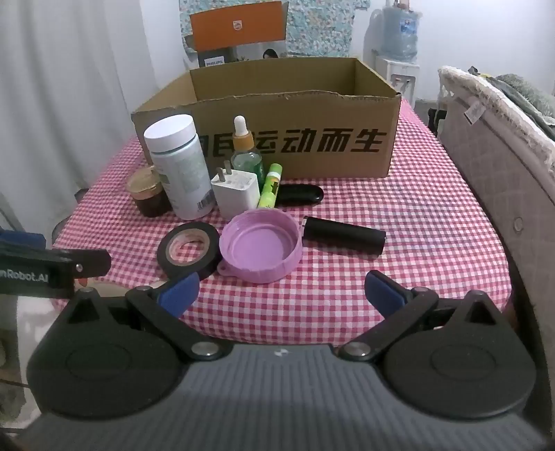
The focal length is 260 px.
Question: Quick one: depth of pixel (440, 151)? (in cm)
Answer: About 37.5 cm

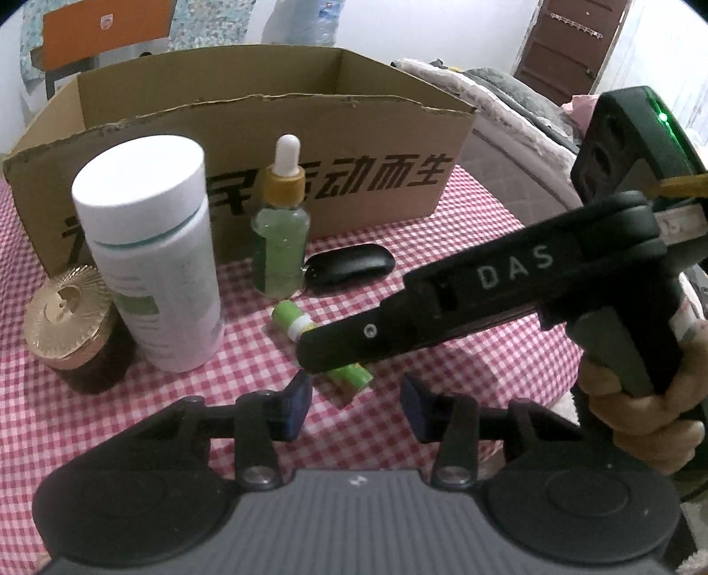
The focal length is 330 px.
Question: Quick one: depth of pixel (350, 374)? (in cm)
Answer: About 16.3 cm

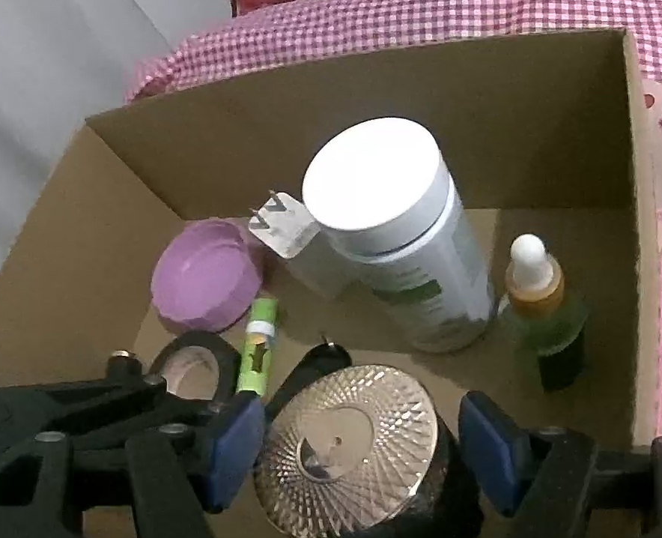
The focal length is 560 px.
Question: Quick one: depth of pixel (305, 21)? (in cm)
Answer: About 43.9 cm

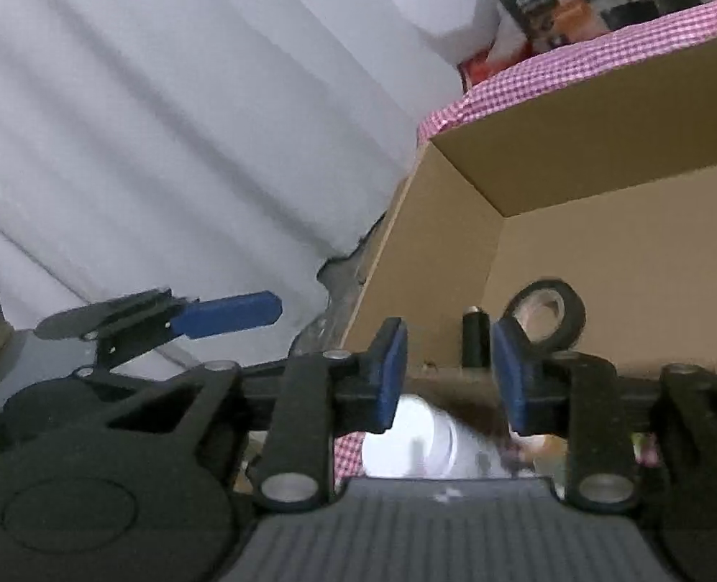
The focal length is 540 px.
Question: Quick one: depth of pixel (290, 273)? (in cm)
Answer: About 156.1 cm

